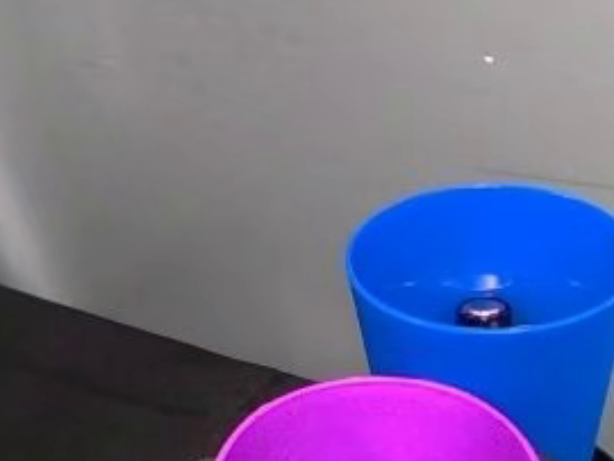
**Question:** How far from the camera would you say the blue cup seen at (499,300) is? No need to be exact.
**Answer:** 23 cm

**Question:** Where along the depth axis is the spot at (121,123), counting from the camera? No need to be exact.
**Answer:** 83 cm

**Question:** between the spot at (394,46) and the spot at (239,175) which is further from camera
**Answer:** the spot at (239,175)

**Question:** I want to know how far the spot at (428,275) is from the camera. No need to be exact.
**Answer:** 25 cm

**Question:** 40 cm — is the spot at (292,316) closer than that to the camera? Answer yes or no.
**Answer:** no

